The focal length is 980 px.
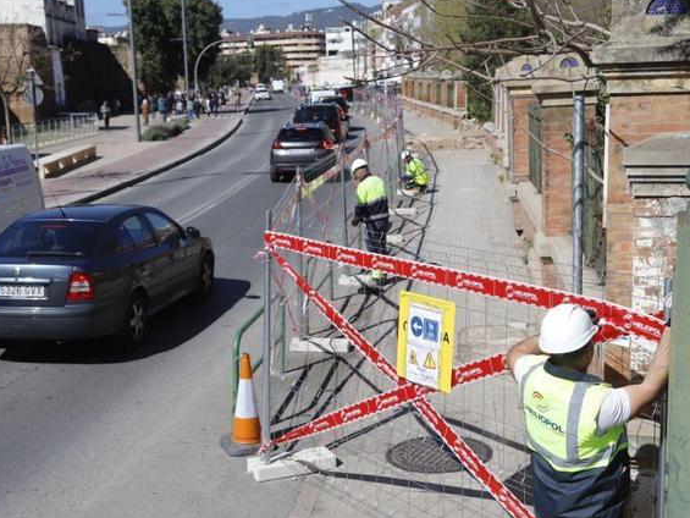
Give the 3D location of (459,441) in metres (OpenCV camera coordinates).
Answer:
(0.68, 1.08, 5.85)

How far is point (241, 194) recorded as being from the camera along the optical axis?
25.1m

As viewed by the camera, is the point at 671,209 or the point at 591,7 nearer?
the point at 671,209

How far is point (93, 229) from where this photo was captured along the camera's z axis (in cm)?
1052

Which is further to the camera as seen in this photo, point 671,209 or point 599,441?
point 671,209

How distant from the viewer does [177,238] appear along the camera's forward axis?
11951mm

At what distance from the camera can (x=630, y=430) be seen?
21.1 ft

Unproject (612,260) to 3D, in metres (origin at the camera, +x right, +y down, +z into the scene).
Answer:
(1.82, 0.01, 6.73)

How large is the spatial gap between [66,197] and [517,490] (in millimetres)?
20415

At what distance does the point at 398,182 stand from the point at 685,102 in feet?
51.4

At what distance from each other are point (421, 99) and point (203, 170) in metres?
29.4

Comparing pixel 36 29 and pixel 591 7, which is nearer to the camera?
pixel 591 7

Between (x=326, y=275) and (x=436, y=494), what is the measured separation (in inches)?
229

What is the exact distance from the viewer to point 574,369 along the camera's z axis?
423 centimetres

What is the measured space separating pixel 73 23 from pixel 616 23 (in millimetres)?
69756

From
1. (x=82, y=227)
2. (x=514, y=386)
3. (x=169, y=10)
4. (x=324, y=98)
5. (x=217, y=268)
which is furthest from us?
(x=169, y=10)

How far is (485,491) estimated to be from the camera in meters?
6.66

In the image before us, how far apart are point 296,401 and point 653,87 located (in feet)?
13.4

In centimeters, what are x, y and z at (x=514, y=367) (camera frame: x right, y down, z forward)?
(78, 50, 455)

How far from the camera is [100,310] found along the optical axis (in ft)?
32.2

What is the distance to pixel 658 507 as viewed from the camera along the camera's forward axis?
175 inches

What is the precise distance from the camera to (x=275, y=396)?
891 cm

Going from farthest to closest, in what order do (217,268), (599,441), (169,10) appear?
(169,10) > (217,268) > (599,441)
